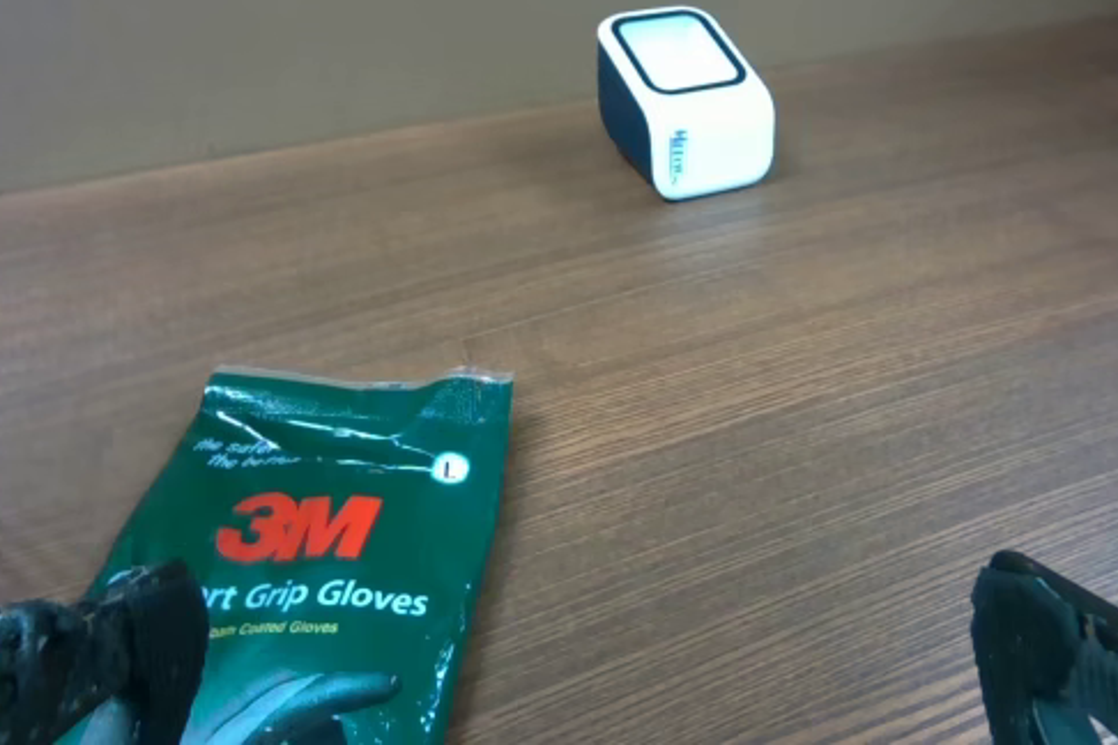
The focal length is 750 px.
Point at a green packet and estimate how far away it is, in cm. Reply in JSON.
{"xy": [323, 500], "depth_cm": 27.9}
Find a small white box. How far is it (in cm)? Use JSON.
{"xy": [686, 100], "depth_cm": 46.2}
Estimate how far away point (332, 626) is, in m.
0.235
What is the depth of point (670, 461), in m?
0.313
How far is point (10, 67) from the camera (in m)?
0.476
